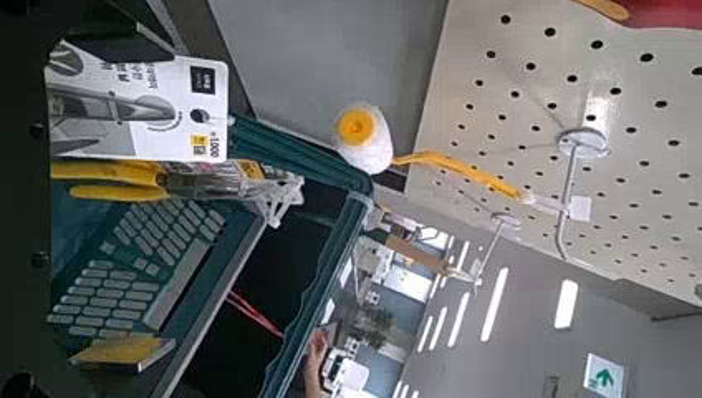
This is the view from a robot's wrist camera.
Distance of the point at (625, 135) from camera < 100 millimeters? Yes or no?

No

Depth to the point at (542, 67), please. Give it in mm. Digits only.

251

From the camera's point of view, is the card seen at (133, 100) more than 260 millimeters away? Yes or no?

No

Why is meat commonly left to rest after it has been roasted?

Resting allows the juices to redistribute through the meat so that it remains moist when carved.

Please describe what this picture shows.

The picture shows a sideways view of an indoor room with a dark green crate holding packaged tools, beside a white pegboard from which a small paint roller with a yellow handle hangs on a hook.

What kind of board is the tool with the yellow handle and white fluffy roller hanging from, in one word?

Pegboard

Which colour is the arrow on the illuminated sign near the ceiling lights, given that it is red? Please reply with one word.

Green

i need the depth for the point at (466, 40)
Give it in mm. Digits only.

259

